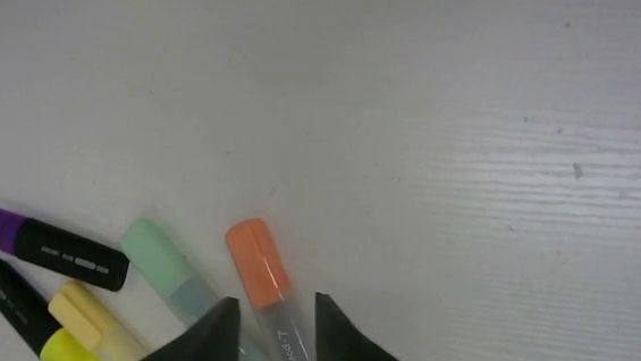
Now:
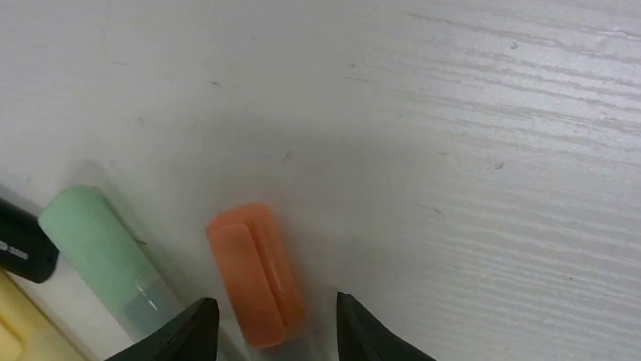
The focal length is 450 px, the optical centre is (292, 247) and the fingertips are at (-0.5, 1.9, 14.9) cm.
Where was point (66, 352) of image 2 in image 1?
[129, 342]
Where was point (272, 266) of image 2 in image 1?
[268, 255]
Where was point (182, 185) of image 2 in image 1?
[209, 215]
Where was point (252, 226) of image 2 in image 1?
[253, 231]
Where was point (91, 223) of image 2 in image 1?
[152, 241]
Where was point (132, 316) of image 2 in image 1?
[178, 301]
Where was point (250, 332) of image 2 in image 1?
[255, 298]
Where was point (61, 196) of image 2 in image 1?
[134, 226]
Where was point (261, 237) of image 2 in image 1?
[260, 238]
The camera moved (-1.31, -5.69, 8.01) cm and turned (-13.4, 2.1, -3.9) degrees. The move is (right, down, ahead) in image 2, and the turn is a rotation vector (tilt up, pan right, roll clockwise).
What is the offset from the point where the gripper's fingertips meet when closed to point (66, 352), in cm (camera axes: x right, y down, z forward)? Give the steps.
Same point in image 1: (129, 342)
Lens distortion: small
With the camera's turn undone = (129, 342) rotated by (13.4, -2.1, 3.9) degrees = (111, 224)
Disparity in y = 224 - 352 = -128 px
Pixels from centre = 224 - 247 = -23 px
Depth = (focal length × move down - pixels from centre × move ahead) / disparity = (450 × (-5.69) - (-23) × 8.01) / (-128) = (-2560.5 - (-184.23)) / (-128) = -2376.27 / (-128) = 18.6 cm
Right of the camera ≈ -9.5 cm
Down from the camera ≈ 4.4 cm
From the fingertips = (right, down, depth) - fingertips = (-9.5, 4.4, 18.6) - (-0.5, 1.9, 14.9) = (-9.0, 2.5, 3.7) cm
If I closed now, would that point be between the fingertips? no
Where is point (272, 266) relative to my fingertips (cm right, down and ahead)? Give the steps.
Same point in image 1: (268, 255)
Lens distortion: small
With the camera's turn undone = (268, 255) rotated by (13.4, -2.1, 3.9) degrees = (254, 146)
Disparity in y = 146 - 266 = -120 px
Pixels from centre = 146 - 247 = -101 px
Depth = (focal length × move down - pixels from centre × move ahead) / disparity = (450 × (-5.69) - (-101) × 8.01) / (-120) = (-2560.5 - (-809.01)) / (-120) = -1751.49 / (-120) = 14.6 cm
Right of the camera = (x - centre x) × depth / focal length = (272 - 292) × 14.6 / 450 = -0.6 cm
Down from the camera = (y - centre y) × depth / focal length = (266 - 247) × 14.6 / 450 = 0.6 cm
From the fingertips = (right, down, depth) - fingertips = (-0.6, 0.6, 14.6) - (-0.5, 1.9, 14.9) = (-0.1, -1.3, -0.3) cm
If I closed now, would that point be between the fingertips? maybe
